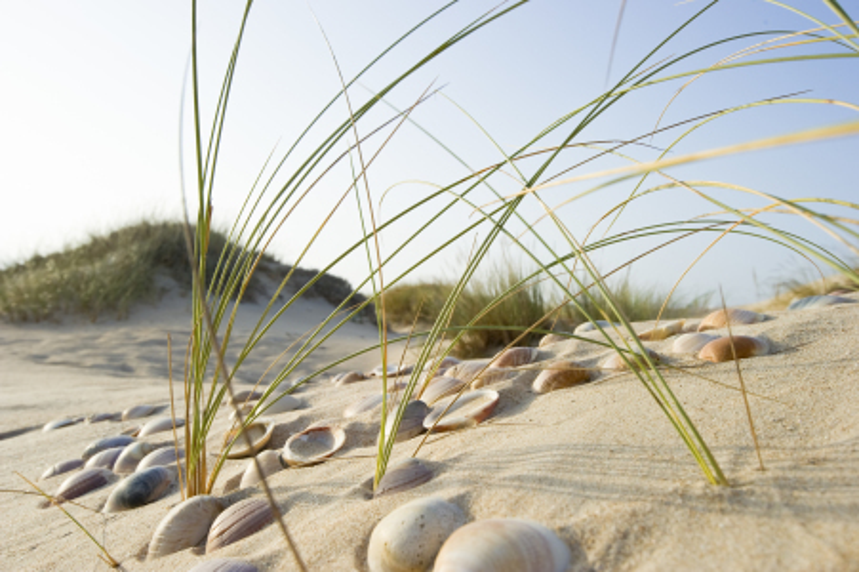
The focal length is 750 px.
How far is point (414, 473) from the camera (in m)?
0.387
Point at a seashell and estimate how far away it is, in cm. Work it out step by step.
Location: (185, 525)
Edges: (149, 555), (218, 498)
Size in the image = sqrt((218 - 149)**2 + (555 - 498)**2) = 89 px
Physical size ~ 4.8 cm
Distance = focal length * physical size / size in the image = 750 * 4.8 / 89 = 40.4 cm
